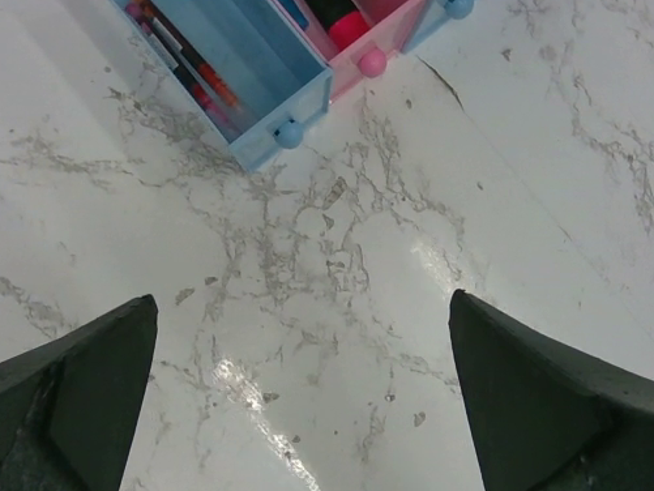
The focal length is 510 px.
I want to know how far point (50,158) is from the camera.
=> Approx. 35.1 centimeters.
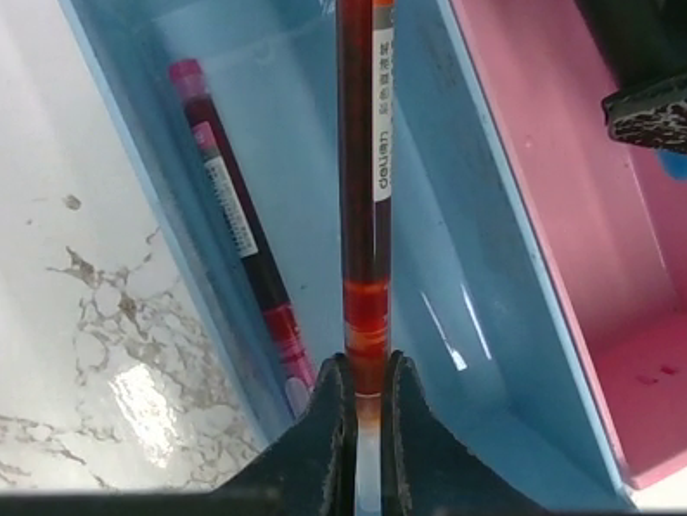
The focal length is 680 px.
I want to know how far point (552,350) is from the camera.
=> Approx. 16.3 centimeters.
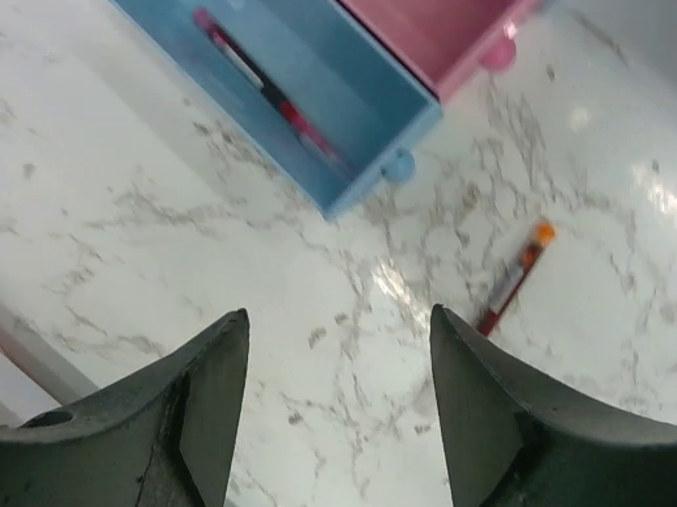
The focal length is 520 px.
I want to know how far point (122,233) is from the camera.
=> Approx. 34.9 centimeters.
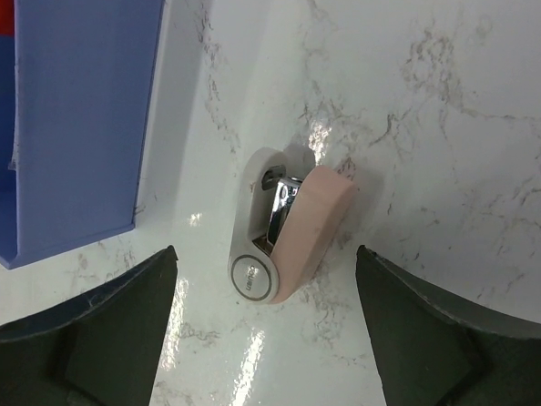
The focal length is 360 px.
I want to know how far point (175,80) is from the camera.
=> Approx. 19.2 centimeters.
